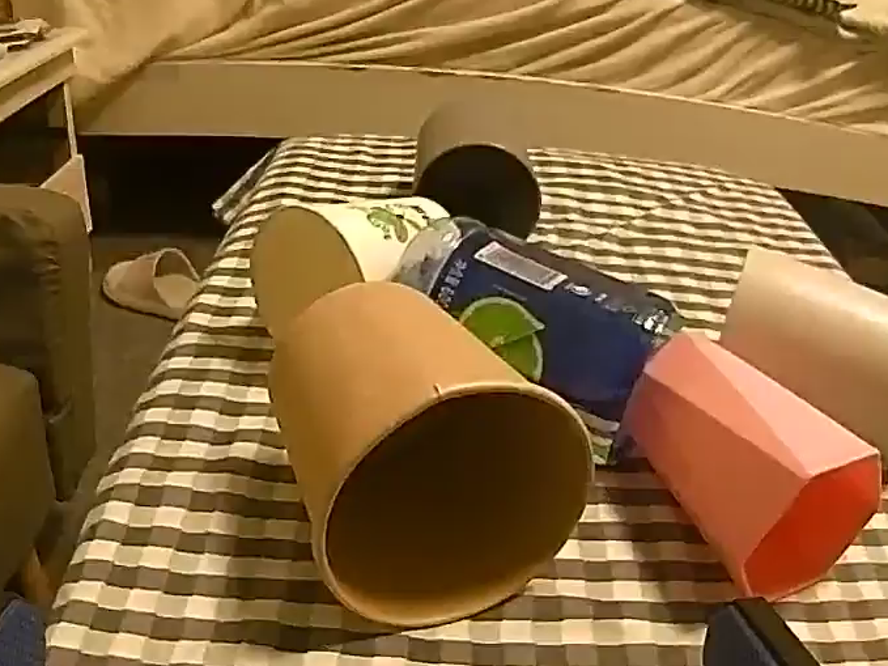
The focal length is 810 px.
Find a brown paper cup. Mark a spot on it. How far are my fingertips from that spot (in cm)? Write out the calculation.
Where the fingertips would meet: pixel (371, 582), depth ≈ 13.1 cm
Brown paper cup: pixel (441, 471), depth ≈ 28.9 cm
Ahead = object depth - fingertip depth = 28.9 - 13.1 = 15.8 cm
Right of the fingertips ≈ 2.5 cm
Down from the fingertips ≈ 0.1 cm
Total distance = √(ahead² + right² + down²) = √(15.8² + 2.5² + 0.1²) = 16.0 cm
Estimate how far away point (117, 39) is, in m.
1.285
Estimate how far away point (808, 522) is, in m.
0.232
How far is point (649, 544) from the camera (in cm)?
27.7
